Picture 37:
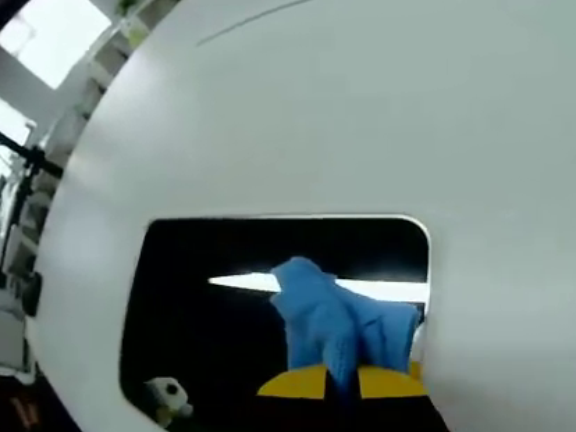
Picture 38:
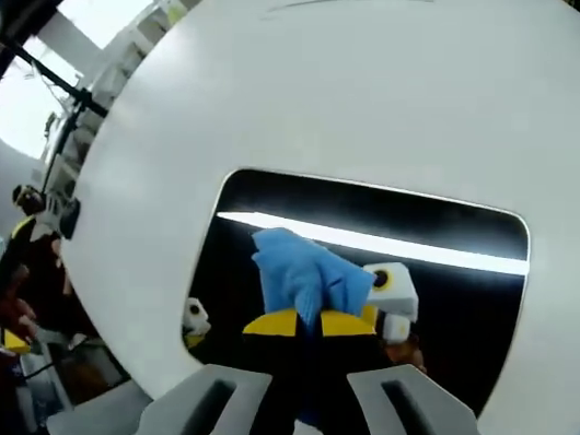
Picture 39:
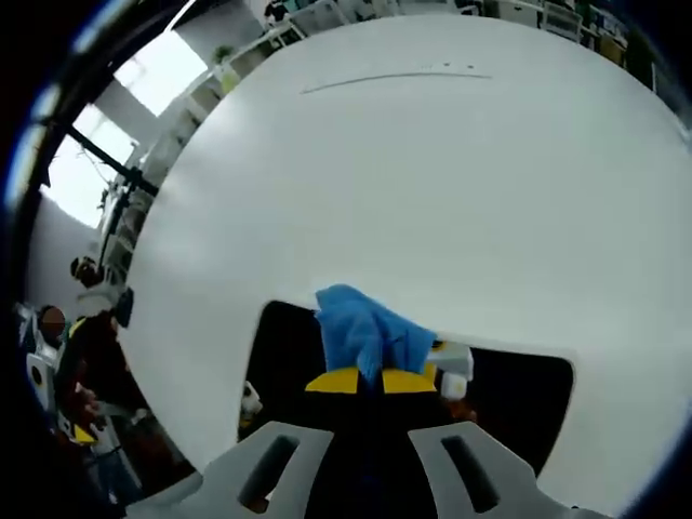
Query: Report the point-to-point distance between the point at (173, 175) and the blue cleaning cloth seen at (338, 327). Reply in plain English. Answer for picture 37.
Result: Approximately 222 millimetres.
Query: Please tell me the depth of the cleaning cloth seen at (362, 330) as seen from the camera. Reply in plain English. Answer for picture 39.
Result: 112 millimetres, roughly.
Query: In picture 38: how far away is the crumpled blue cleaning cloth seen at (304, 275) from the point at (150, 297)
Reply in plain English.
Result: My estimate is 177 millimetres.
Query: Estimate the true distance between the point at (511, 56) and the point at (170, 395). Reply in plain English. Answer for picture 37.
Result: Roughly 345 millimetres in a straight line.
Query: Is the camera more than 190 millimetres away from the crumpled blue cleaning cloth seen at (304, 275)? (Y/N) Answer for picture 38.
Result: N.
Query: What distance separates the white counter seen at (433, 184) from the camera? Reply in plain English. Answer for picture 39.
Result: Maybe 162 millimetres.
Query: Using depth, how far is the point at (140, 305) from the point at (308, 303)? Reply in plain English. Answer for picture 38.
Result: My estimate is 200 millimetres.
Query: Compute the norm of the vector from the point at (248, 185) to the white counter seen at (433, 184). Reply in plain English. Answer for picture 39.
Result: Approximately 207 millimetres.
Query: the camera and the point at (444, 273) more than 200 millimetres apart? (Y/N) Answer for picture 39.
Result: N.
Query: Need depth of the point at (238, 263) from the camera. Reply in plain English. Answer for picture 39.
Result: Looks like 201 millimetres.
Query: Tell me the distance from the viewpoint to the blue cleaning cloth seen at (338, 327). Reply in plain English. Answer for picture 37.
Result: About 103 millimetres.
